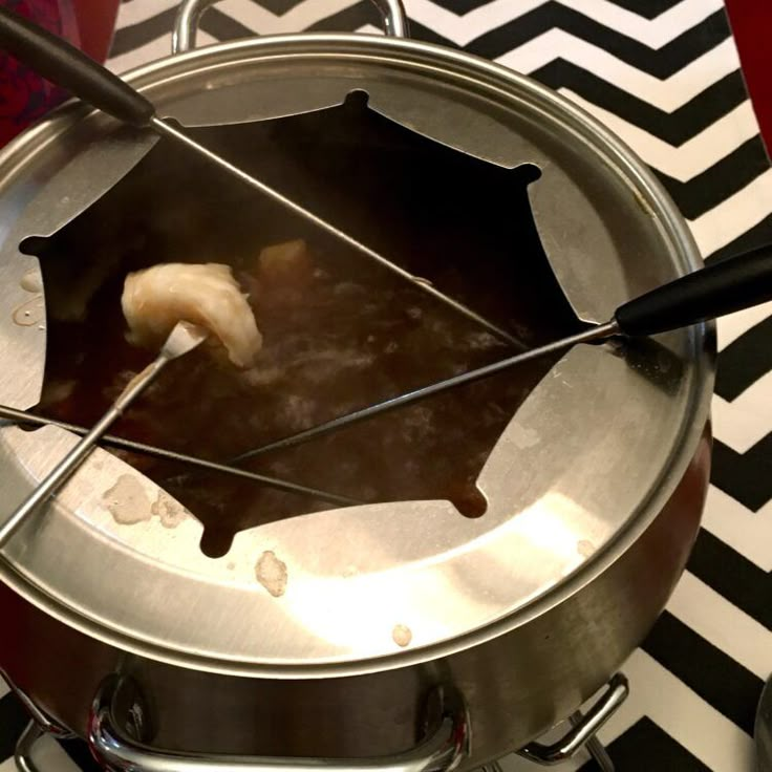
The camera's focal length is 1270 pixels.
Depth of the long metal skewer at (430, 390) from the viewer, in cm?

33

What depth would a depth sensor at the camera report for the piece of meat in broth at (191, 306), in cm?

35

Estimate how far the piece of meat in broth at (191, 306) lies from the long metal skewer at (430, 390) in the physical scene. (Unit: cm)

7

